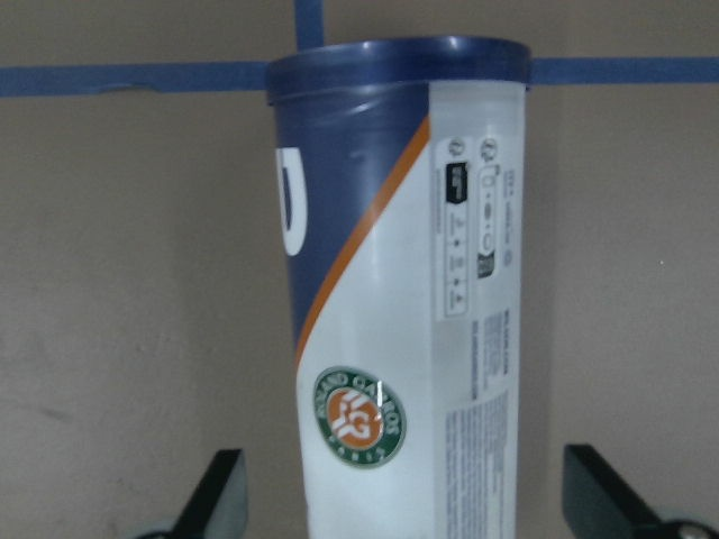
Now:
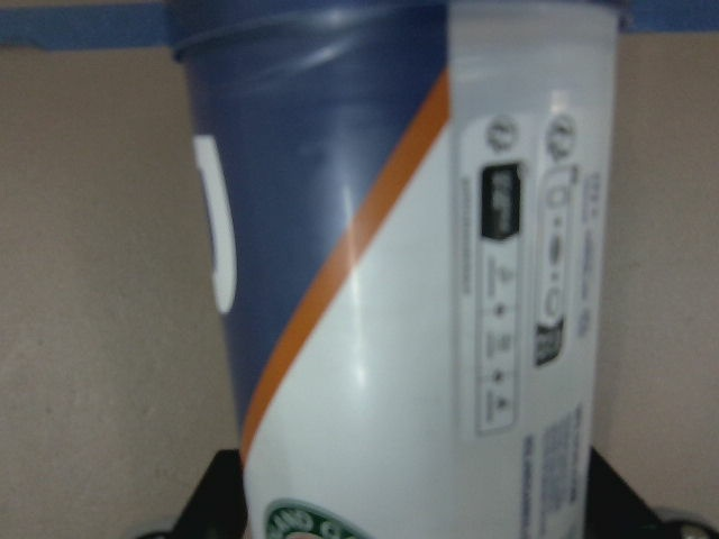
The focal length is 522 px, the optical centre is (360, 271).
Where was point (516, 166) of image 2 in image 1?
[464, 164]
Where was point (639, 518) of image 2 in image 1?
on the gripper
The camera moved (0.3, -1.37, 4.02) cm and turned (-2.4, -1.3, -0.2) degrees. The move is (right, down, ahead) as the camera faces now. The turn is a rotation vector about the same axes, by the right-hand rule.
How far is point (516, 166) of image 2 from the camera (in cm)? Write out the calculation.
In image 1: (464, 164)
Lens distortion: small
Corrected for the turn = (464, 164) rotated by (2.4, 1.3, 0.2) degrees = (478, 141)
Disparity in x = 478 - 516 = -38 px
Pixels from centre = 478 - 360 = 118 px
Depth = (focal length * move right - pixels from centre * move ahead) / disparity = (522 * 0.3 - 118 * 4.02) / (-38) = (156.6 - 474.36) / (-38) = -317.76 / (-38) = 8.4 cm
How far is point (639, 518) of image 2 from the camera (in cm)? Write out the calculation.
In image 1: it moves with the camera, so can't triangulate
Depth ~ 11.0 cm
